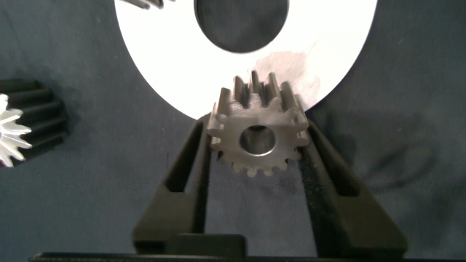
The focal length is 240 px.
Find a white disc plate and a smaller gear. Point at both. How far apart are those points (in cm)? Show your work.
White disc plate: at (160, 73), depth ≈ 14.0 cm
Smaller gear: at (255, 138), depth ≈ 11.0 cm
Offset in the image plane ≈ 6.5 cm
Depth offset = 14.0 - 11.0 = 3.0 cm
Straight-line distance = √(offset in the image plane² + depth offset²) = √(6.5² + 3.0²) = 7.2 cm
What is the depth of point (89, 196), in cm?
17.6
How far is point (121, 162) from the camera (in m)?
0.165
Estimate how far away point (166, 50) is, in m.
0.136
